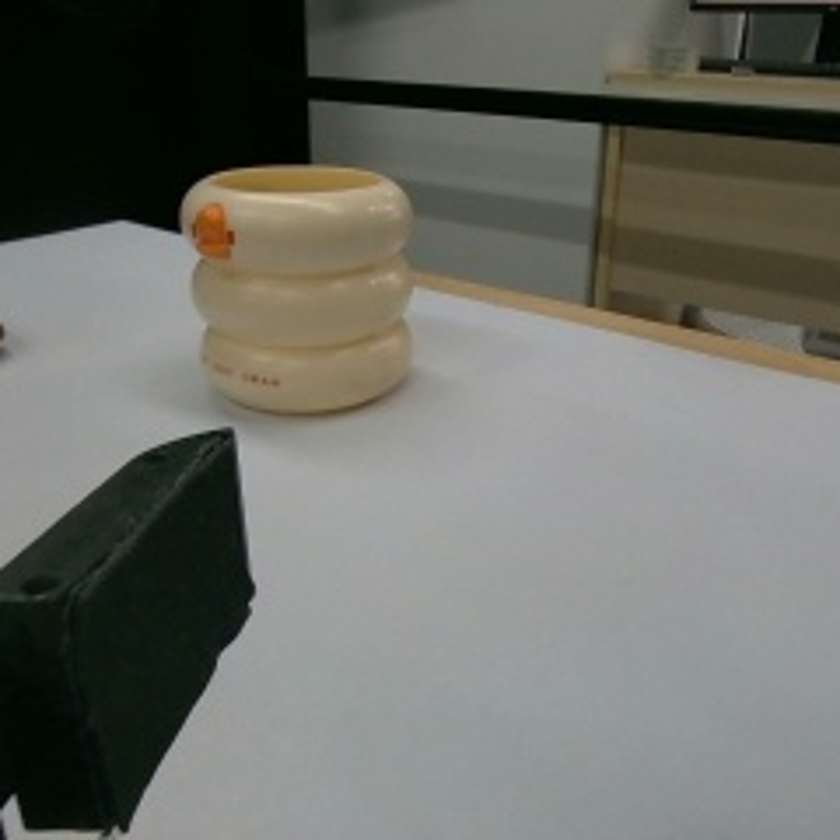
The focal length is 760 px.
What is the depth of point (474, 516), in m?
0.281
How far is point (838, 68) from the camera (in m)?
1.425
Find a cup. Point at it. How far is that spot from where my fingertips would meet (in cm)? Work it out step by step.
Where the fingertips would meet: pixel (548, 463), depth ≈ 11.2 cm
Cup: pixel (295, 288), depth ≈ 32.3 cm
Forward = object depth - fingertip depth = 32.3 - 11.2 = 21.1 cm
Right of the fingertips ≈ -9.0 cm
Down from the fingertips ≈ -6.2 cm
Distance = √(forward² + right² + down²) = √(21.1² + (-9.0)² + (-6.2)²) = 23.8 cm
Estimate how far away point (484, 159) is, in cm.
158.7
